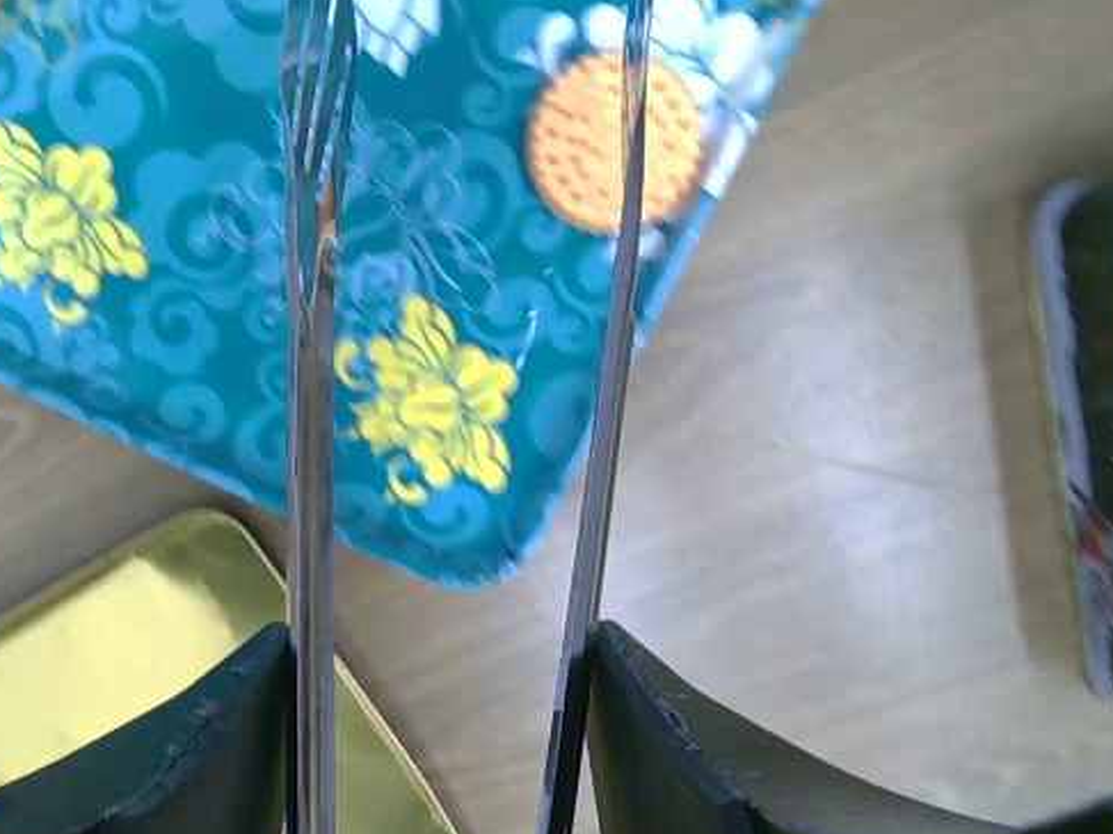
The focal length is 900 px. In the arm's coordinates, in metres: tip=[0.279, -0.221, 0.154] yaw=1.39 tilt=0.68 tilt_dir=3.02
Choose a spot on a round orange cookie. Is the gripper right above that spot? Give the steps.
Round orange cookie: pixel (572, 142)
Going straight down, the gripper lands at: (467, 505)
Error right in the picture ≈ 0.030 m
Error up in the picture ≈ 0.104 m
Picture right, in the arm's axes = (cos(yaw), sin(yaw)) = (cos(1.39), sin(1.39)) = (0.180, 0.984)
Picture up, in the arm's axes = (-sin(yaw), cos(yaw)) = (-0.984, 0.180)
Move = error right × picture right + error up × picture up = 0.030 × (0.180, 0.984) + 0.104 × (-0.984, 0.180) = (-0.097, 0.048) m
Goal = tip + move = (0.279, -0.221) + (-0.097, 0.048) = (0.182, -0.173) m
Length of the move = √((-0.097)² + 0.048²) = 0.108 m
Lined up (within 0.02 m)? 0.108 ≥ 0.02, so no
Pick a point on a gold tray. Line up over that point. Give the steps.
Gold tray: pixel (110, 643)
Going straight down, the gripper lands at: (467, 505)
Error right in the picture ≈ -0.122 m
Error up in the picture ≈ -0.049 m
Picture right, in the arm's axes = (cos(yaw), sin(yaw)) = (cos(1.39), sin(1.39)) = (0.180, 0.984)
Picture up, in the arm's axes = (-sin(yaw), cos(yaw)) = (-0.984, 0.180)
Move = error right × picture right + error up × picture up = -0.122 × (0.180, 0.984) + (-0.049) × (-0.984, 0.180) = (0.026, -0.129) m
Goal = tip + move = (0.279, -0.221) + (0.026, -0.129) = (0.305, -0.350) m
Length of the move = √(0.026² + (-0.129)²) = 0.132 m
Lined up before the move (within 0.02 m)? 0.132 ≥ 0.02, so no
